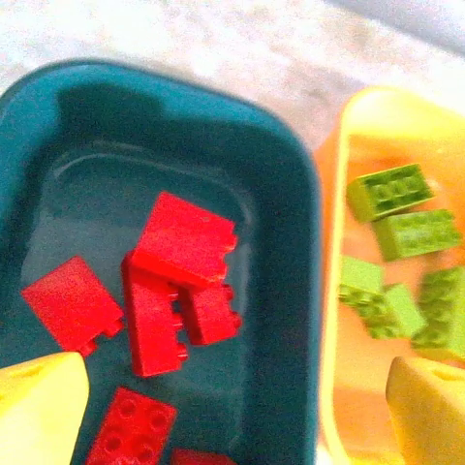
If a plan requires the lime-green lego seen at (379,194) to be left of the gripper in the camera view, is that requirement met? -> no
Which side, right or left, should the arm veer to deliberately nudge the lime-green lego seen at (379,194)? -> right
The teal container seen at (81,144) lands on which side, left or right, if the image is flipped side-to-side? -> right
